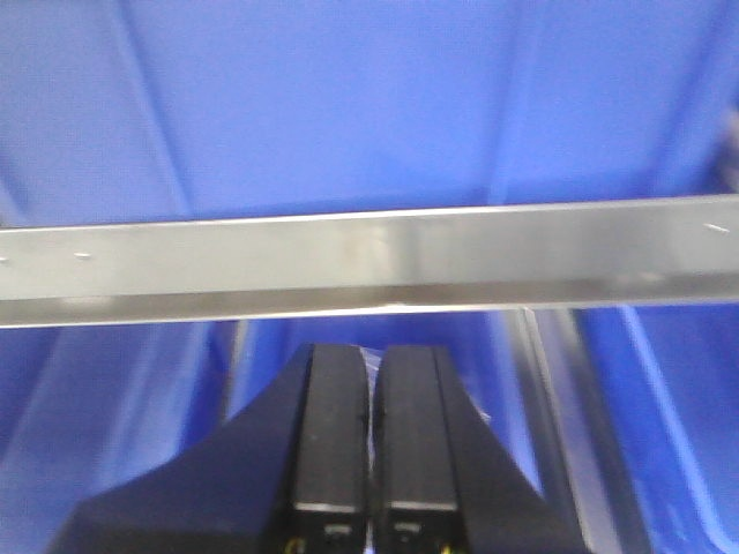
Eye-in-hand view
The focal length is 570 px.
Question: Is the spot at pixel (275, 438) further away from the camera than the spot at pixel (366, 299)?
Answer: No

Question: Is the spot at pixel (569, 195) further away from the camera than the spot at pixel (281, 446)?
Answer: Yes

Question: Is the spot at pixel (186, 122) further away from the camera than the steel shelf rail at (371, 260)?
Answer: No

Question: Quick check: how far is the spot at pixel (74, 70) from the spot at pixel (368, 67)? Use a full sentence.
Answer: The estimated distance from the spot at pixel (368, 67) to the spot at pixel (74, 70) is 5.5 inches.

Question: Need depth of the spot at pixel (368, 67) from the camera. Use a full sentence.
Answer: The distance between the lens and the spot at pixel (368, 67) is 10.8 inches.

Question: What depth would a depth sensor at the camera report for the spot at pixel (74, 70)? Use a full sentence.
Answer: Seen from the camera, the spot at pixel (74, 70) lies at a depth of 10.6 inches.

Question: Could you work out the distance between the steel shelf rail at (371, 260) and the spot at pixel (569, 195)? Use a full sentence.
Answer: distance from the steel shelf rail at (371, 260) to the spot at pixel (569, 195) is roughly 4.9 inches

